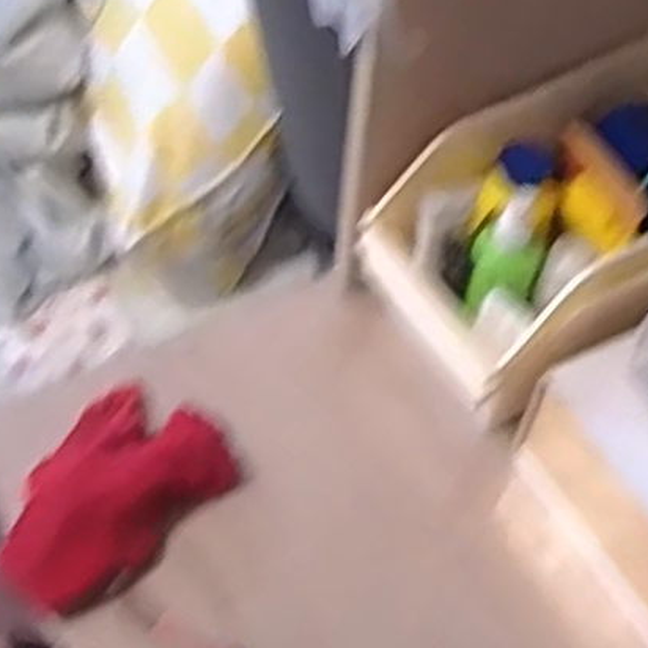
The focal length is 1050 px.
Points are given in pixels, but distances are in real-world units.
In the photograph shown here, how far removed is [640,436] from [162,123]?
1.944ft

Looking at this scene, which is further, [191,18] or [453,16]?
[191,18]

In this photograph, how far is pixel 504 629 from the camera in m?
0.70

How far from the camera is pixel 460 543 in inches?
28.84

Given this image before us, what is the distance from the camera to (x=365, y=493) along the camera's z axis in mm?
748

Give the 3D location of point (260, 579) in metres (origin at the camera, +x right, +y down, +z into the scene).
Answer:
(-0.043, 0.172, 0.710)

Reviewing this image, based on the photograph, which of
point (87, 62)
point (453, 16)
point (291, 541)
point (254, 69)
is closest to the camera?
point (453, 16)

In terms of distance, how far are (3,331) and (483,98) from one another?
2.134 feet

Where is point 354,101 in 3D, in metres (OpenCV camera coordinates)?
(0.020, -0.142, 0.666)

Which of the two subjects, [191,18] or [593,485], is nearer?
[593,485]

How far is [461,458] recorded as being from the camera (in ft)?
2.50

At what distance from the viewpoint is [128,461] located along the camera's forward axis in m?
0.69

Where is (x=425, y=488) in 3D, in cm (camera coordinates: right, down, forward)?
(7.2, 11.7, 75.1)

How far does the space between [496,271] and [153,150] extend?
47.4 cm

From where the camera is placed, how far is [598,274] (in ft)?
2.14

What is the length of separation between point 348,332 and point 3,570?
30.0 cm

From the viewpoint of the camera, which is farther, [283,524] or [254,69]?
[254,69]

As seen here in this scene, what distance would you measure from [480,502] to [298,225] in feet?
1.91

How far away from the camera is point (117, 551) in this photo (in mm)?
674

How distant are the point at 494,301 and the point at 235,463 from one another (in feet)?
0.68

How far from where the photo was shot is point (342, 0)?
0.62 metres

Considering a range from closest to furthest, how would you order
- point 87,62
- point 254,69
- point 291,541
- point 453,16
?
point 453,16
point 291,541
point 254,69
point 87,62

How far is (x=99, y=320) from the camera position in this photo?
116.3cm
